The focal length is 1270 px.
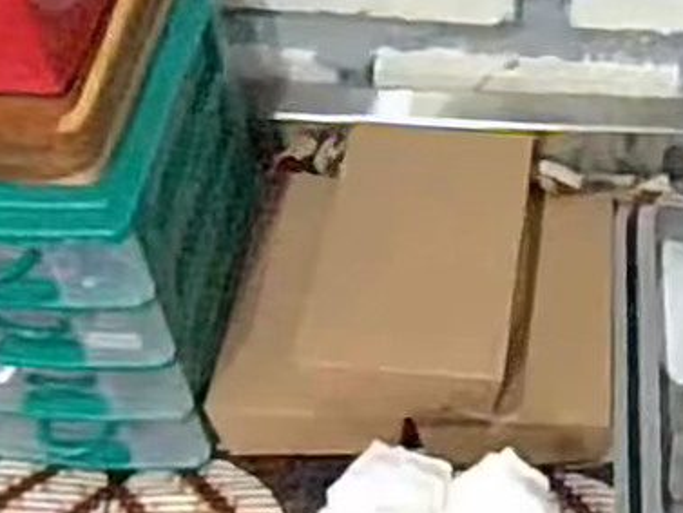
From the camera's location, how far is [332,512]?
59.7 cm

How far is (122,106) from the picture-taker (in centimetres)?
62.4

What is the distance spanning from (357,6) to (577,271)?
20.2cm

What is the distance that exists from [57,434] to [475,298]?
23.9cm

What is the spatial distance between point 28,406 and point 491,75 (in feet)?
1.066

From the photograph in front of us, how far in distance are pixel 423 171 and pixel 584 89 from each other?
12.7cm

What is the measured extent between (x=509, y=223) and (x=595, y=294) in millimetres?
71

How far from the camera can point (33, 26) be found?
0.582m

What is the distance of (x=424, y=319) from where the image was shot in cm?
69.2

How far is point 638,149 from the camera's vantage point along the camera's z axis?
818 mm

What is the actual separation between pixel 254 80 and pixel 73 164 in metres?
0.220

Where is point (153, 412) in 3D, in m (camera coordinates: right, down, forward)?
(-0.097, 0.082, 0.700)

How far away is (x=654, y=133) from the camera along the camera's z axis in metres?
0.803

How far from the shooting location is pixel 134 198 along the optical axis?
61.3 centimetres

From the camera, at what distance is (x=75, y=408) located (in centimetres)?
71.1

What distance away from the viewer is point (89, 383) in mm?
692

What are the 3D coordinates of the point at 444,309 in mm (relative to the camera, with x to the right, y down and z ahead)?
(56, 29, 694)

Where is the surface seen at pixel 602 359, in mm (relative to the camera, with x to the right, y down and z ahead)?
(146, 58, 704)
